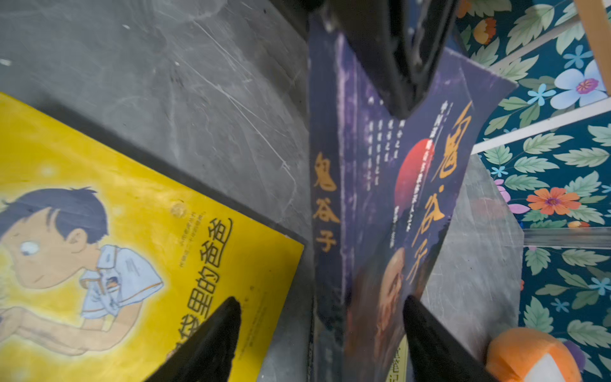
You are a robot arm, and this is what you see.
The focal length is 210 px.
Suppose a check flags an error unless the navy book seen at (412,185) sits right of the gripper from the camera's view. Would the check pass?
Answer:
yes
Suppose the robot wants the navy book seen at (412,185) dead centre in its view. Should it rotate the camera left or right?
Answer:
right
